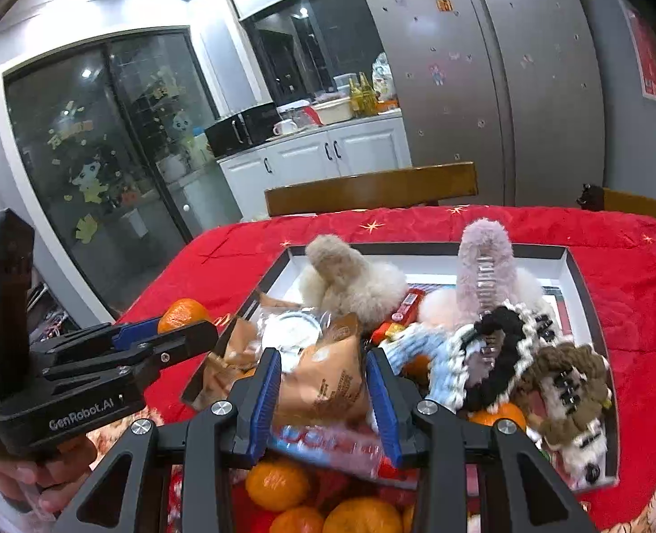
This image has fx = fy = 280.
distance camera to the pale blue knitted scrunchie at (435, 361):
132 mm
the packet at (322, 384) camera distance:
138 mm
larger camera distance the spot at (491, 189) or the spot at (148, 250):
the spot at (148, 250)
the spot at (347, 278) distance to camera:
217 mm
